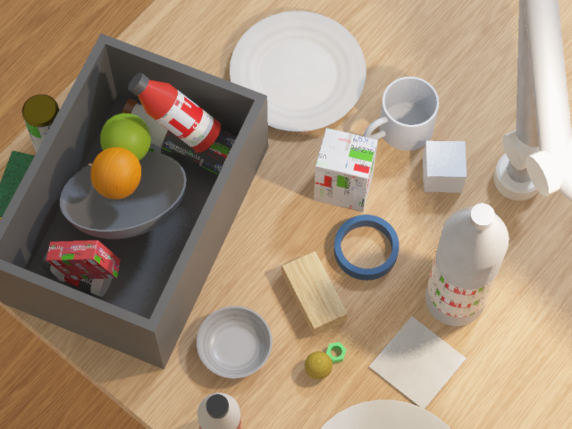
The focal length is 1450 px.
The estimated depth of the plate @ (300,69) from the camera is 2.25 metres.
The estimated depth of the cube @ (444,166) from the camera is 2.12 metres.
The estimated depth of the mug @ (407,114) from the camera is 2.22 metres.
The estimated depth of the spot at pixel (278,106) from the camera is 2.22 metres.
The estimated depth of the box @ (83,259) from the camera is 1.99 metres.
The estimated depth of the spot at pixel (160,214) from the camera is 2.01 metres.
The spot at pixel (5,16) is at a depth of 3.18 metres.
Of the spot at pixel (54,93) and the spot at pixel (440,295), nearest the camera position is the spot at pixel (440,295).
